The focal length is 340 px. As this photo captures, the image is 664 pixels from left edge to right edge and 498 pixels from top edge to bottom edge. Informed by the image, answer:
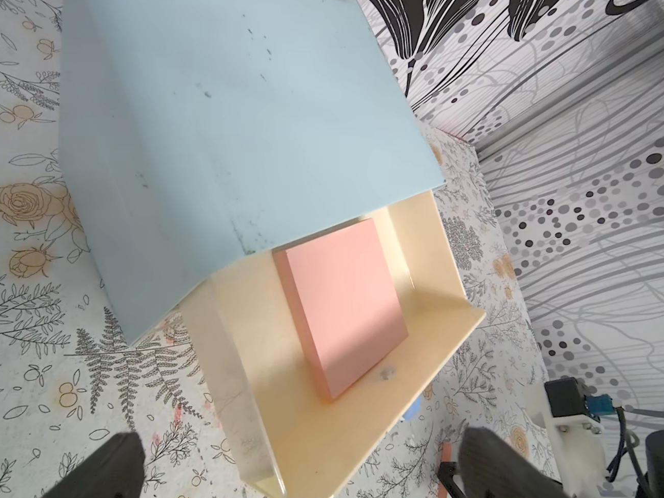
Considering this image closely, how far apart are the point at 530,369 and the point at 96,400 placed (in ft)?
1.919

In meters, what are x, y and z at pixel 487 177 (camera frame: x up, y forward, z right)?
(0.139, 0.759, 0.317)

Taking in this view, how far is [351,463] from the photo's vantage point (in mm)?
135

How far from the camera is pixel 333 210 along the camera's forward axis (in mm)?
148

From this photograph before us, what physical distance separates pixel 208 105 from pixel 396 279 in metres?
0.170

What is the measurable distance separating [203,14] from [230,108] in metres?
0.043

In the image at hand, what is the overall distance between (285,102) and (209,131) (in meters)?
0.044

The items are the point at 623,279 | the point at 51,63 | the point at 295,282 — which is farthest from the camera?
the point at 623,279

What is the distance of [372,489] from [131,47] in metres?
0.345

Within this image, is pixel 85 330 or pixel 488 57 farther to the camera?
pixel 488 57

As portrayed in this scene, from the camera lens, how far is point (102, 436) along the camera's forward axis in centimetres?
19.9

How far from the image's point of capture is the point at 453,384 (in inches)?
16.95

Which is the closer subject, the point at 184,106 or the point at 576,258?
the point at 184,106

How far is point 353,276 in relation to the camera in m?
0.207

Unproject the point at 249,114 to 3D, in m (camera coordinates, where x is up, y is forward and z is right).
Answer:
(0.050, 0.135, -0.033)

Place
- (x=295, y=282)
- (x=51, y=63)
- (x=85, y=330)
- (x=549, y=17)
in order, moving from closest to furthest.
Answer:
(x=295, y=282), (x=85, y=330), (x=51, y=63), (x=549, y=17)

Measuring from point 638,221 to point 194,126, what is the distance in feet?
2.308

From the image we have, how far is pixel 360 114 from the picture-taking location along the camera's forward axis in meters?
0.186

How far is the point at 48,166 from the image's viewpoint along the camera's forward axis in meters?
0.226

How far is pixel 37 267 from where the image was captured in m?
0.204

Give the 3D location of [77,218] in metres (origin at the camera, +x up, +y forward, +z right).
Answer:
(0.020, 0.227, -0.180)

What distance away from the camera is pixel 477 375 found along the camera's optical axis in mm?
469

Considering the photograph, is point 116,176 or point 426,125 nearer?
point 116,176
